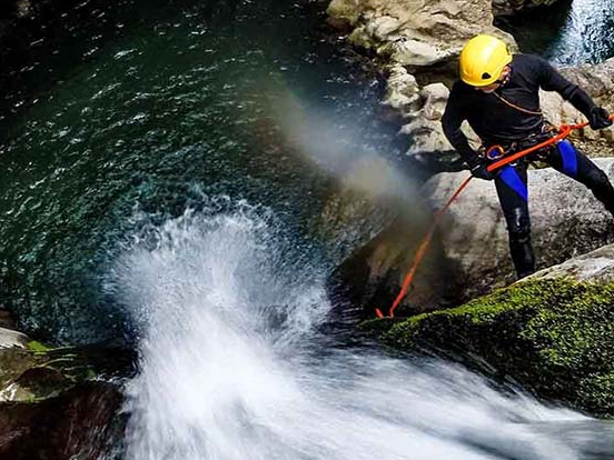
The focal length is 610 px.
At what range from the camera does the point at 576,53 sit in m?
12.7

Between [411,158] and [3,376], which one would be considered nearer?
[3,376]

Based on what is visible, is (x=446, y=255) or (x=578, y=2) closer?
(x=446, y=255)

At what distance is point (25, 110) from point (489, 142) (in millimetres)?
7529

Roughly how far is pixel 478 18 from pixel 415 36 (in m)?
1.30

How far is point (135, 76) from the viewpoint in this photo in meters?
10.6

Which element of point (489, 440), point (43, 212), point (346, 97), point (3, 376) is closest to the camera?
point (489, 440)

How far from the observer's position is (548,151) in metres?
5.82

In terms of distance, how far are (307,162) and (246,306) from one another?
267 cm

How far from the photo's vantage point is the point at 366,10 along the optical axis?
11871 millimetres

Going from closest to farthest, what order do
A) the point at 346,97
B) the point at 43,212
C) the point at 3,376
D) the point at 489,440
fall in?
the point at 489,440
the point at 3,376
the point at 43,212
the point at 346,97

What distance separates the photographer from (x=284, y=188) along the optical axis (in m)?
8.45

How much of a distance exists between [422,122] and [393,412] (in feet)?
17.7

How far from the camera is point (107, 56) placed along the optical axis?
11.0m

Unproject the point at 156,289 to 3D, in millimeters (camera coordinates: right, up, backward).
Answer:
(-1831, -723, -7387)

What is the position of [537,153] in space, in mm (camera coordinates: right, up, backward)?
(2198, 725, -5867)

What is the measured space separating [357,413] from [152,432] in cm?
175

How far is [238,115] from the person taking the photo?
9650 mm

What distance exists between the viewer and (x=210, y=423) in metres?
5.34

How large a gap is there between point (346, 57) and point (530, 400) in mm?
8065

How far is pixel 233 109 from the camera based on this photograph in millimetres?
9761

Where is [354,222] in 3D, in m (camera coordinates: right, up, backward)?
(0.60, 0.09, -7.85)
